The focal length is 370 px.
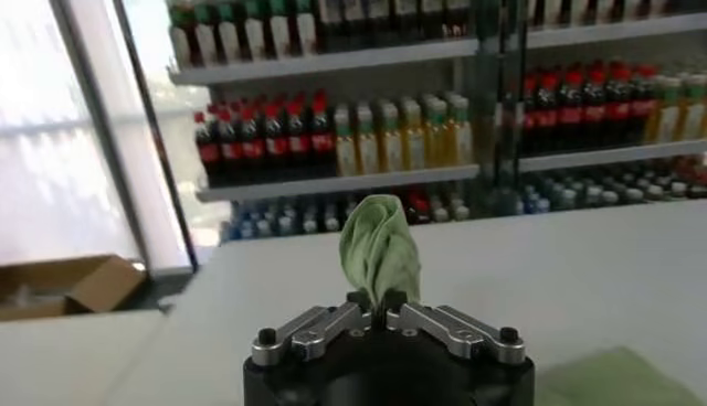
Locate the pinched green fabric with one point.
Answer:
(379, 247)

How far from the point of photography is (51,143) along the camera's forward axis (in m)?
1.749

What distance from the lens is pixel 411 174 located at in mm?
1127

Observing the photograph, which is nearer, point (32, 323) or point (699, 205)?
point (32, 323)

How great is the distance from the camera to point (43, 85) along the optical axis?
165.2cm

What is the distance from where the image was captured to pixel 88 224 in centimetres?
189.7

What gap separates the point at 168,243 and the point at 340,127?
133.9 cm

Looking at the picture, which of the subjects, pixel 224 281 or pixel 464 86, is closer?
pixel 224 281

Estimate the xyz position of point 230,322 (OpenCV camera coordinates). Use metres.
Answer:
(-0.152, 0.140, 0.446)

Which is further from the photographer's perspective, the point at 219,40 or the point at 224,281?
the point at 219,40

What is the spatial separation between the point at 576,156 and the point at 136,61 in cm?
128.4

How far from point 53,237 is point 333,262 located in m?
2.084

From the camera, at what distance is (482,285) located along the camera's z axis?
1.523 feet

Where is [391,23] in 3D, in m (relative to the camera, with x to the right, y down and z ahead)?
(0.109, -0.532, 1.042)

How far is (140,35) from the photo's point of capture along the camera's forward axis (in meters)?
1.464

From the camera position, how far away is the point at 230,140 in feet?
3.633

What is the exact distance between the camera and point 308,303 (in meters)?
0.465

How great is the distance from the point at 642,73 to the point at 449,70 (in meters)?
0.579
